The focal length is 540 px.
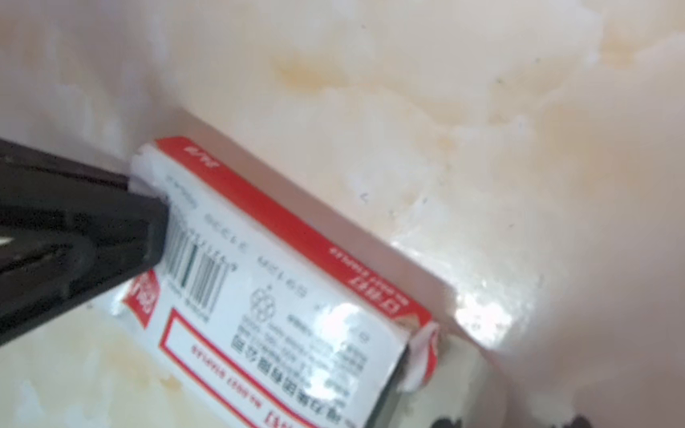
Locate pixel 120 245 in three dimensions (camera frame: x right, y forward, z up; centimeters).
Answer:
(-4.1, 12.9, -0.5)

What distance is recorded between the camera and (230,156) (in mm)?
129

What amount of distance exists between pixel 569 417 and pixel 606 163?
1.75 inches

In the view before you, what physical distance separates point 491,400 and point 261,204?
0.059m

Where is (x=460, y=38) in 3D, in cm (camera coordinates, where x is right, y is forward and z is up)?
(2.1, 9.4, 3.0)

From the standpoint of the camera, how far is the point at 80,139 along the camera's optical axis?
0.508ft

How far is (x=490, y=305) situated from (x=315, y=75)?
0.055 metres

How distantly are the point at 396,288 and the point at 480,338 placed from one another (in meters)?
0.018

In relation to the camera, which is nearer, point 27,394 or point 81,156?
point 81,156

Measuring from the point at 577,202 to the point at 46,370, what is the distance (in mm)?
150

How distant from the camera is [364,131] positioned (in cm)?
10.9

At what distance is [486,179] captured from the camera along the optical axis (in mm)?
96

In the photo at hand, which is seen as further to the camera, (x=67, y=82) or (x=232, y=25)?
(x=67, y=82)

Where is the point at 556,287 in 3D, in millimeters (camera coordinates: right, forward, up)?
(38, 92, -13)

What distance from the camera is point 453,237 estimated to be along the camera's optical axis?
0.334ft

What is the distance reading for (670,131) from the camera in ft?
0.248

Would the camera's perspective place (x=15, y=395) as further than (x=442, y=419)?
Yes

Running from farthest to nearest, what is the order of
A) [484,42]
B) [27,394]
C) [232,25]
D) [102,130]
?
[27,394]
[102,130]
[232,25]
[484,42]

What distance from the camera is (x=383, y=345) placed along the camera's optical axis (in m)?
0.101

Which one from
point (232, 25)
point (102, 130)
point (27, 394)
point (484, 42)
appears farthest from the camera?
point (27, 394)

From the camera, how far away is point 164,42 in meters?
0.134

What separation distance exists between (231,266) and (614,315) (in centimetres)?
7.4

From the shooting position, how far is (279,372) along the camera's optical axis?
0.115 m
